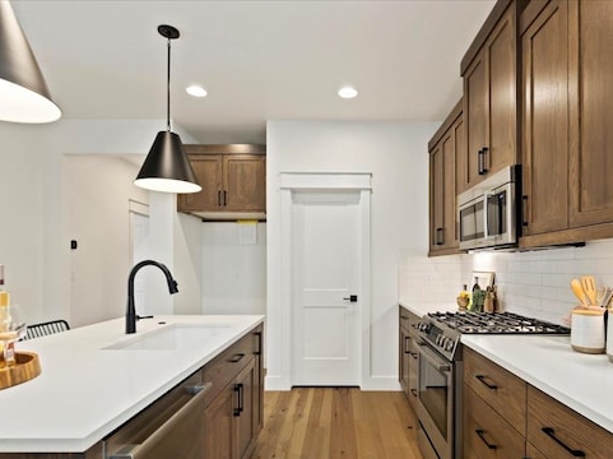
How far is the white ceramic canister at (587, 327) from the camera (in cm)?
150.5
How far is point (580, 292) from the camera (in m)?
1.719
